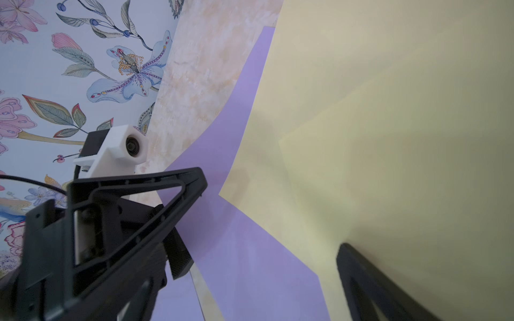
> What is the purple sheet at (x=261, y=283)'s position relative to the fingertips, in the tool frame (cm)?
1 right / 5 down / 1 forward
